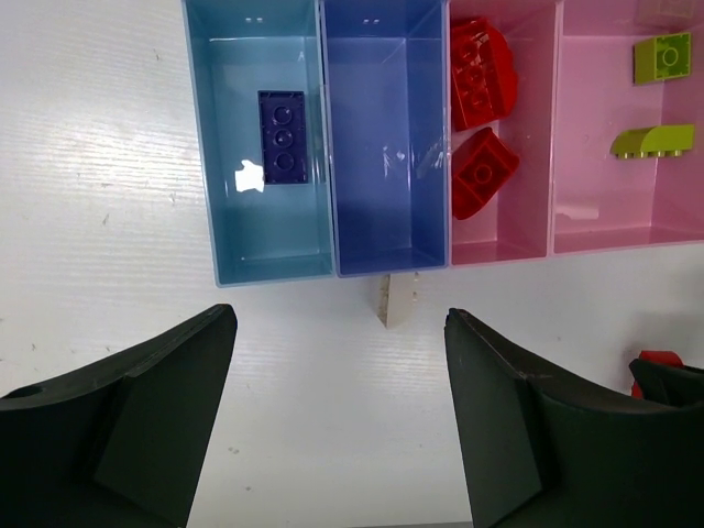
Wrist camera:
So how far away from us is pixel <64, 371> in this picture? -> 0.328 meters
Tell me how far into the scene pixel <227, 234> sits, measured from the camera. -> 0.308 meters
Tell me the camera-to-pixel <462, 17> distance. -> 0.278 meters
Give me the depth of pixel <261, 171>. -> 0.317 meters
